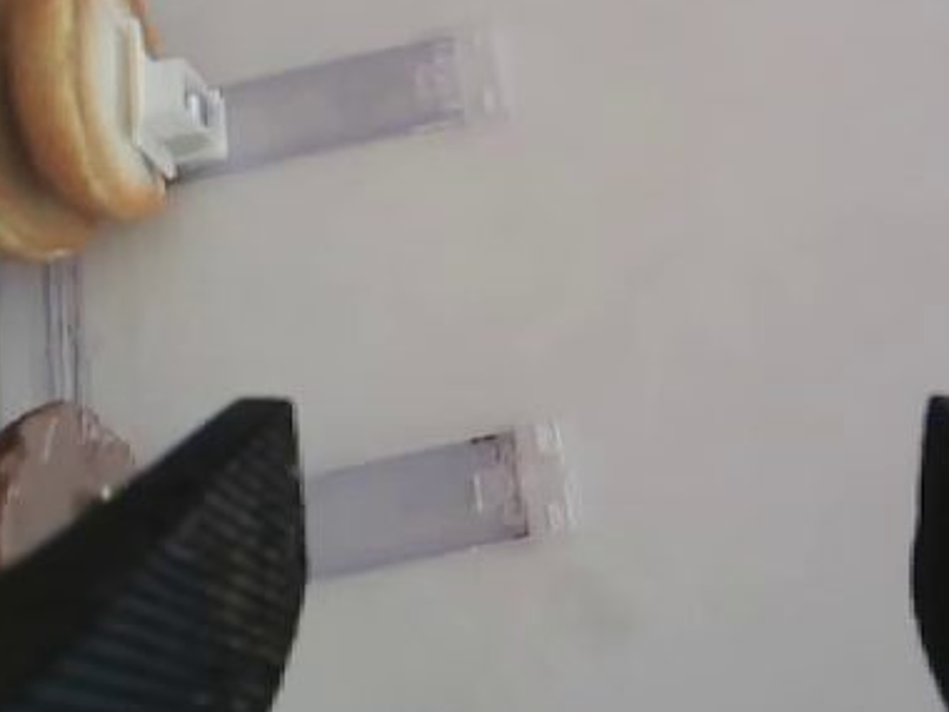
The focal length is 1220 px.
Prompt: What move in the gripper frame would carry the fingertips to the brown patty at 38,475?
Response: Left 159 mm; down 124 mm; forward 192 mm

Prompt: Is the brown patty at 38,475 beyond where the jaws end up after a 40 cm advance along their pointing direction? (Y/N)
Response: N

